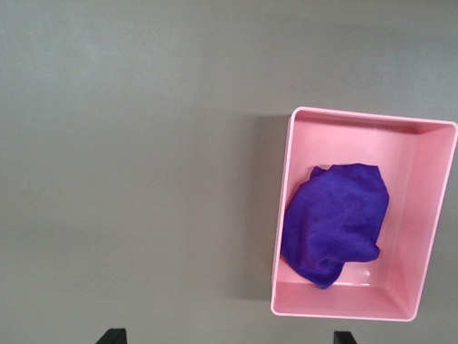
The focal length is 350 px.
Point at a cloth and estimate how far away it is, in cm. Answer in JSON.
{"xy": [338, 223], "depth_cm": 60.2}
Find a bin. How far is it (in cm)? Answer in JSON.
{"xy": [434, 218], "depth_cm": 54.0}
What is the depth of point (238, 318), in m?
0.67
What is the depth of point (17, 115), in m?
0.56
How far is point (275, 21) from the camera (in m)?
0.54
